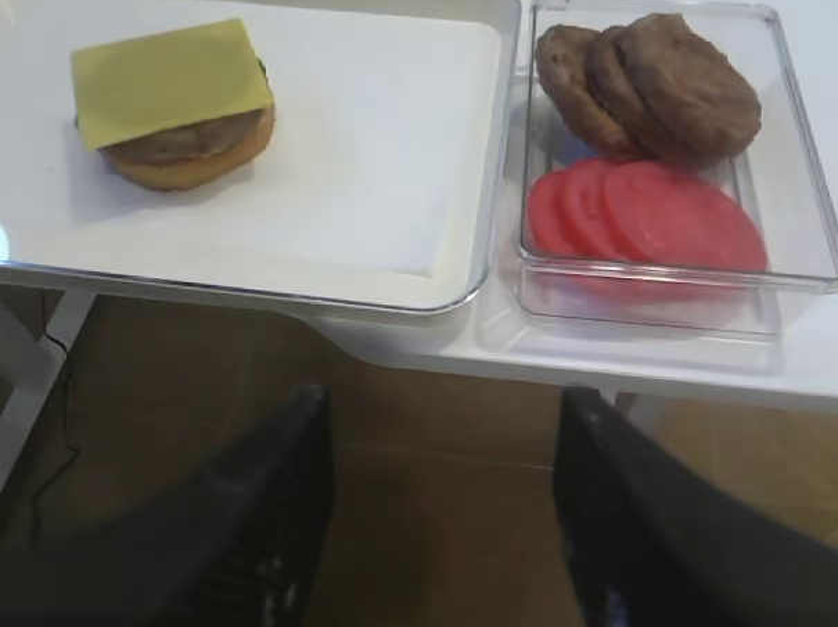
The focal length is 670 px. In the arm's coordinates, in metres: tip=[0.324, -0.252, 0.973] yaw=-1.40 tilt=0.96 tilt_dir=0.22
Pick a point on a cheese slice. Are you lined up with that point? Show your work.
Cheese slice: pixel (166, 80)
Spot straight below the gripper: (470, 594)
Error right in the image ~ -0.148 m
Error up in the image ~ 0.237 m
Image right, in the arm's axes = (cos(yaw), sin(yaw)) = (cos(-1.40), sin(-1.40)) = (0.170, -0.985)
Image up, in the arm's axes = (-sin(yaw), cos(yaw)) = (0.985, 0.170)
Move = error right * image right + error up * image up = -0.148 * (0.170, -0.985) + 0.237 * (0.985, 0.170) = (0.208, 0.186) m
New position = tip + move = (0.324, -0.252) + (0.208, 0.186) = (0.532, -0.066) m
Distance to move = sqrt(0.208**2 + 0.186**2) = 0.279 m
Lined up (within 0.02 m)? 0.279 >= 0.02, so no
